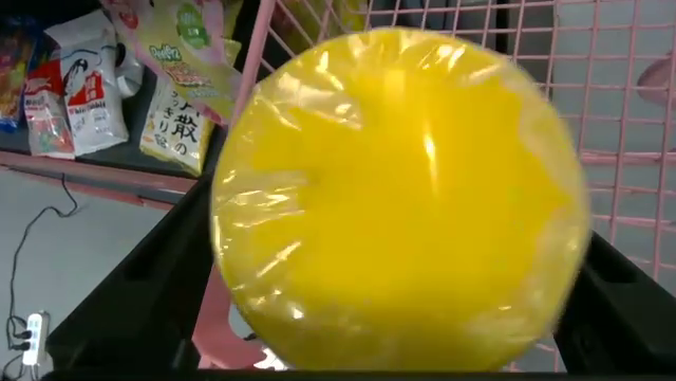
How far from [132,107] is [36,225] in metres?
1.349

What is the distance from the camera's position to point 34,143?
2.112 feet

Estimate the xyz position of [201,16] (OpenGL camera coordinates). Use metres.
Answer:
(-0.102, 0.133, -0.261)

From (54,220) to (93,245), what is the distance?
286 millimetres

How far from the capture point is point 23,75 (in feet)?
2.176

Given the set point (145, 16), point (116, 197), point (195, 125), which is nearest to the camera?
point (145, 16)

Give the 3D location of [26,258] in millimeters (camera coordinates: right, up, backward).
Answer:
(-1324, -280, -1490)

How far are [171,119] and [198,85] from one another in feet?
0.534

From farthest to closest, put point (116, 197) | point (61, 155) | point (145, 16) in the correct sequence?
1. point (116, 197)
2. point (61, 155)
3. point (145, 16)

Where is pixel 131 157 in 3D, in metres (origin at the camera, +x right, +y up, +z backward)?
(-0.326, 0.057, -0.553)

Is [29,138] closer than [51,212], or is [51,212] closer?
[29,138]

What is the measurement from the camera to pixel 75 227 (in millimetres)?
1374

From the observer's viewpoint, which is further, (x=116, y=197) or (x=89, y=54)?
(x=116, y=197)

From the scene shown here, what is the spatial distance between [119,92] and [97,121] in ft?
0.190

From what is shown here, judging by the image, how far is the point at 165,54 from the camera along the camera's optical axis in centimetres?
31.7

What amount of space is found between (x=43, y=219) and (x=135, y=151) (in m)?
1.313

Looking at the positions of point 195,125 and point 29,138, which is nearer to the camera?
point 195,125

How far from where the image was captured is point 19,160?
0.698m

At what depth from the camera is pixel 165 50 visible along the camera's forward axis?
1.031 ft

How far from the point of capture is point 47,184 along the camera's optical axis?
1.464m

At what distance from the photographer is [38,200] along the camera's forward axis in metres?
1.495

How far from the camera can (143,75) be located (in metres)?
0.571

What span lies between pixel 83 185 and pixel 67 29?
0.880 m
